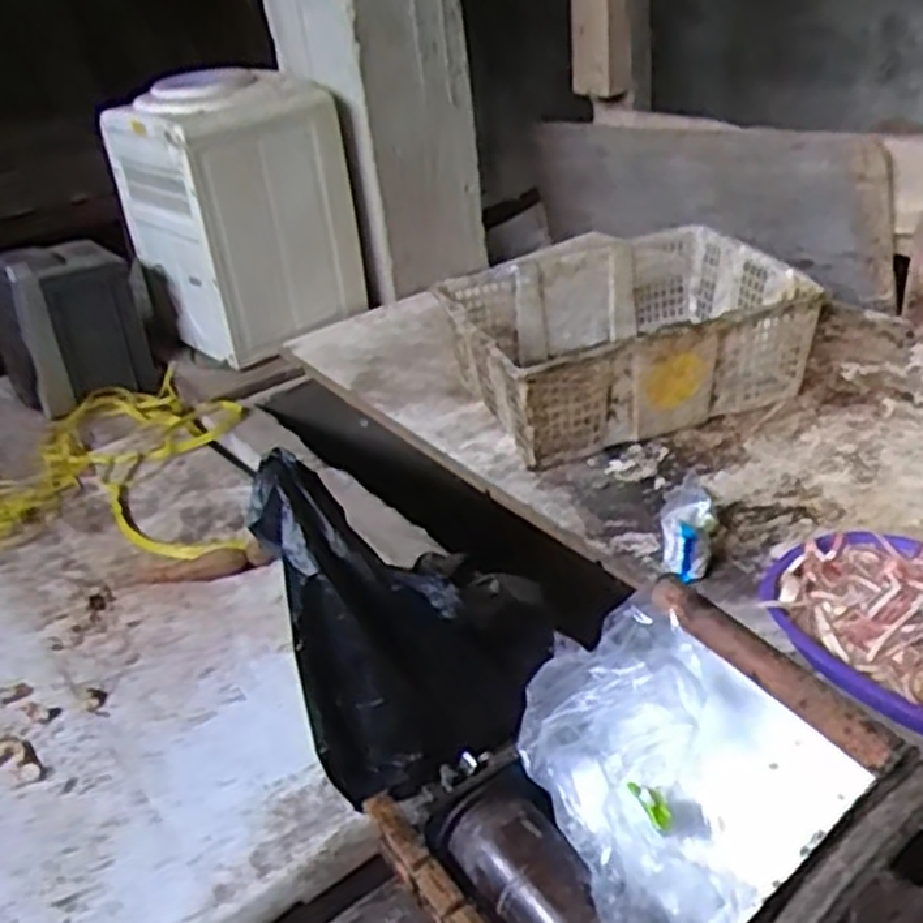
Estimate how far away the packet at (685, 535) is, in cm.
108.0
